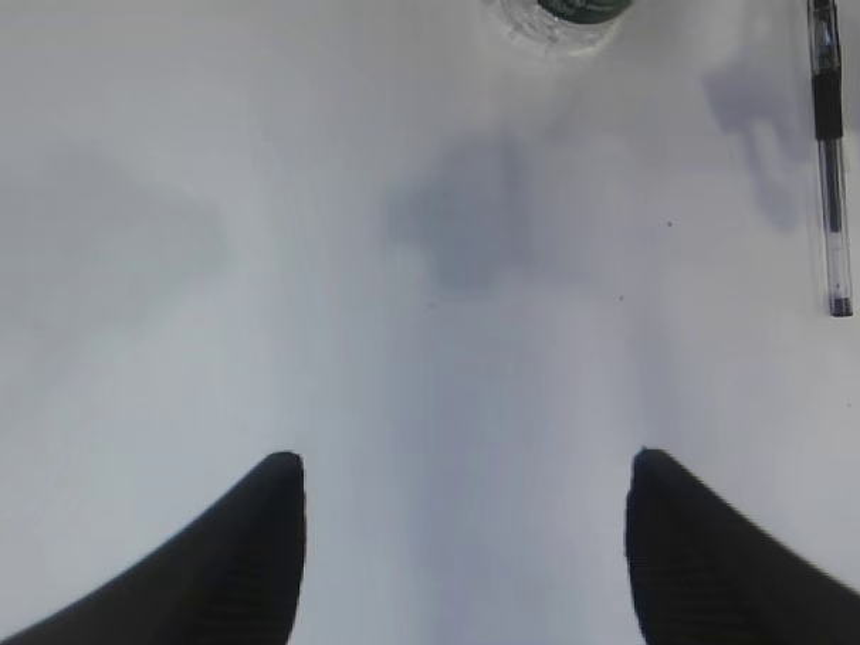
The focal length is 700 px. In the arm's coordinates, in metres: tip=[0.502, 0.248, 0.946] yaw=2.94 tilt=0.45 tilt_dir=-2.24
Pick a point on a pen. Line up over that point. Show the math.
Pen: pixel (825, 34)
Where the gripper would land: (374, 405)
Gap right in the picture ≈ 0.205 m
Gap up in the picture ≈ 0.170 m
Picture right, in the arm's axes = (cos(yaw), sin(yaw)) = (cos(2.94), sin(2.94)) = (-0.980, 0.200)
Picture up, in the arm's axes = (-sin(yaw), cos(yaw)) = (-0.200, -0.980)
Move = gap right · picture right + gap up · picture up = 0.205 · (-0.980, 0.200) + 0.170 · (-0.200, -0.980) = (-0.235, -0.126) m
New position = tip + move = (0.502, 0.248) + (-0.235, -0.126) = (0.267, 0.122) m
Distance to move = √((-0.235)² + (-0.126)²) = 0.267 m
Already lined up (within 0.02 m)? 0.267 ≥ 0.02, so no
